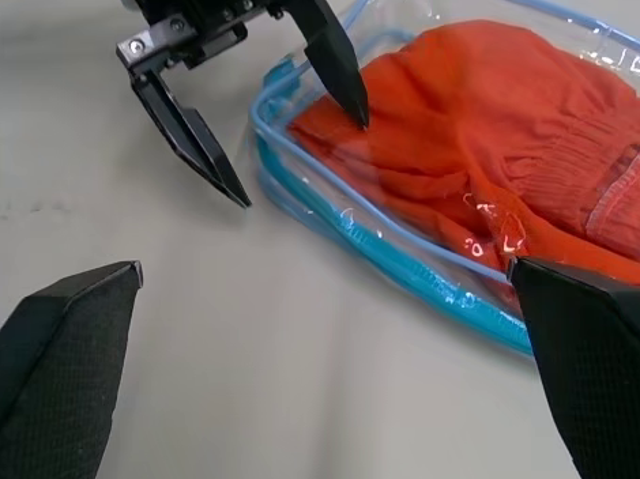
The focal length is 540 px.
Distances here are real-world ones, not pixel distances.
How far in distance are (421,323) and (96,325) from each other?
0.178 m

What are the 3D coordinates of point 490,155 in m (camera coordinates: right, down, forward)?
(0.081, -0.040, 0.258)

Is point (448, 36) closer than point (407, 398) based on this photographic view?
No

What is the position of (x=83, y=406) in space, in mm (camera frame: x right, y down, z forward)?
(-33, 23, 74)

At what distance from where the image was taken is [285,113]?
11.15 inches

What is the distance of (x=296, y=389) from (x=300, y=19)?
0.572 ft

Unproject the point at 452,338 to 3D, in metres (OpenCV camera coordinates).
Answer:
(0.057, 0.043, 0.234)

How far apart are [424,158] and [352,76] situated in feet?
0.179

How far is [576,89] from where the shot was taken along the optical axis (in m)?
0.287

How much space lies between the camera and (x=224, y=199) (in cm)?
27.7

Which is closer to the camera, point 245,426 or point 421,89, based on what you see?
point 245,426

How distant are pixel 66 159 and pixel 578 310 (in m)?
0.284

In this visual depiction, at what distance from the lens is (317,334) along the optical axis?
0.235 meters

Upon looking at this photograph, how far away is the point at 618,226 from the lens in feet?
0.791

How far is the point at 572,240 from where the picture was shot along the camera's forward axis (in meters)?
0.231

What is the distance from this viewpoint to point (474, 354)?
0.755ft

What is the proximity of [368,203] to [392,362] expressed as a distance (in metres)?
0.072

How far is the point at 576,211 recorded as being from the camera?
244 mm

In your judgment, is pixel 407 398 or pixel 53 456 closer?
pixel 53 456

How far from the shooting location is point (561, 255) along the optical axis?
22.8 cm

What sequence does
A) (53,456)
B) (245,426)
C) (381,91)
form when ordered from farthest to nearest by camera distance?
(381,91) > (245,426) > (53,456)

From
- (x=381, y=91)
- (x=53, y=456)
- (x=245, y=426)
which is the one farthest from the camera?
(x=381, y=91)

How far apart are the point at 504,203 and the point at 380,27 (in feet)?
0.584
